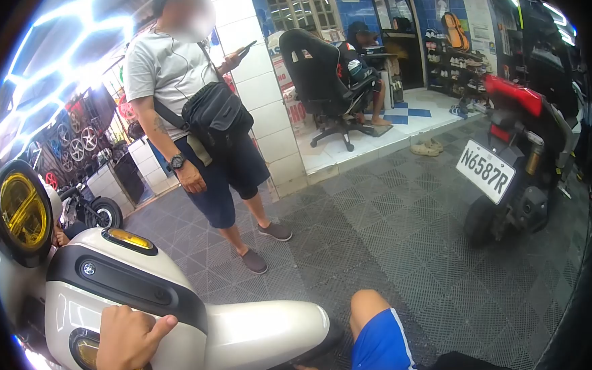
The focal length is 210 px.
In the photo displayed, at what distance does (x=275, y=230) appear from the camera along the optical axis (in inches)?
48.88

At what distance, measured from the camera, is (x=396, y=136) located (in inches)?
70.32

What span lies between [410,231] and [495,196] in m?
0.660

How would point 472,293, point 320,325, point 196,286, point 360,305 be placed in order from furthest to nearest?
1. point 196,286
2. point 472,293
3. point 360,305
4. point 320,325

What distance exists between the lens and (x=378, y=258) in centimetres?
97.2

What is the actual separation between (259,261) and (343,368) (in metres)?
0.750

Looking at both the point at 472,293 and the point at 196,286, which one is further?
the point at 196,286

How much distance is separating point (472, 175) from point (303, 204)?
109.3 cm

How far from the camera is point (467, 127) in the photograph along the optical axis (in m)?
1.793

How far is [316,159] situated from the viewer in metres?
1.710

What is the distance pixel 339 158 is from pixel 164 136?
1344mm

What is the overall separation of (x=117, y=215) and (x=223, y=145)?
8.060ft

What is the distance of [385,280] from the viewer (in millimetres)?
863

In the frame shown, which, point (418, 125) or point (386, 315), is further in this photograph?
point (418, 125)

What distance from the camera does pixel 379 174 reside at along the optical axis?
1.511 metres

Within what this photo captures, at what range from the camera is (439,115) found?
195.1cm

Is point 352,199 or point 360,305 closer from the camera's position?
point 360,305

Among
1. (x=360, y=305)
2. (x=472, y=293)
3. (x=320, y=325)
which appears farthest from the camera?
(x=472, y=293)

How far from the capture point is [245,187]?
101.9 cm

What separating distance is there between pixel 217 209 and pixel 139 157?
220.8 centimetres

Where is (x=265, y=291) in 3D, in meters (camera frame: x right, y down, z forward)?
(-0.165, 0.568, 0.996)

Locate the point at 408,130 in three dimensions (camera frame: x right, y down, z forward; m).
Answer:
(1.117, -0.561, 1.809)

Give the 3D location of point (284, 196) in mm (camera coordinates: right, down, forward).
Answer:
(-86, 88, 1609)
